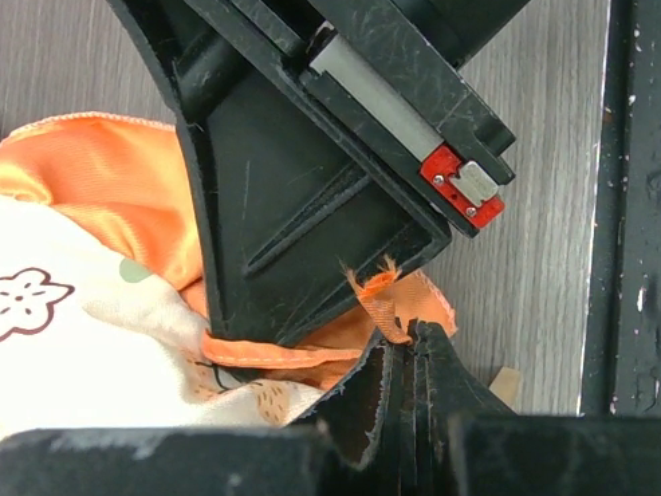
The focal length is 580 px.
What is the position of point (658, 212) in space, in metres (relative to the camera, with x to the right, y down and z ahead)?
(0.145, -0.016, 0.237)

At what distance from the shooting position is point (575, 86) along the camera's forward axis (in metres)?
0.26

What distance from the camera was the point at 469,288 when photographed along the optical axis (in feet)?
0.86

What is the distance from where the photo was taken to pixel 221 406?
0.14m

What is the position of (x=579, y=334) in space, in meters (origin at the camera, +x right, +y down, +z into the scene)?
(0.111, 0.039, 0.245)

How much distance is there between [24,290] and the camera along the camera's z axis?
0.15 m

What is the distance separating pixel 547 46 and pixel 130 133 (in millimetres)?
185

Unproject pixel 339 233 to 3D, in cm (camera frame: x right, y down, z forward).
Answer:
(0.3, -0.3, 14.8)

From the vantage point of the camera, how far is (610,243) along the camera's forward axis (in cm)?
24.4

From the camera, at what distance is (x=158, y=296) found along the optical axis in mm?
169

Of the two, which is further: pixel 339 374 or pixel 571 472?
pixel 339 374

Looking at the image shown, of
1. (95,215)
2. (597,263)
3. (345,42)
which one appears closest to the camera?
(345,42)

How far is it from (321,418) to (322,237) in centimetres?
7.0

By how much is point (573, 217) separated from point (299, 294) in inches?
5.99

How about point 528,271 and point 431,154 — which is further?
point 528,271

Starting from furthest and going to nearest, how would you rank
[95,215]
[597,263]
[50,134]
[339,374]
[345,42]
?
[597,263]
[50,134]
[95,215]
[339,374]
[345,42]

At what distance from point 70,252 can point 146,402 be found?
5.6 cm

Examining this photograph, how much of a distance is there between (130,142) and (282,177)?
0.337ft

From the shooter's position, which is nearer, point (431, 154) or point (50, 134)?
point (431, 154)

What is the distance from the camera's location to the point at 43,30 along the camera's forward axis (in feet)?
1.20

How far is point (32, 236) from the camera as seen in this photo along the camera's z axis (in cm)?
17.3

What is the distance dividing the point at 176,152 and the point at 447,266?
12.7 centimetres

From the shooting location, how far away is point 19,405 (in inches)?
5.50
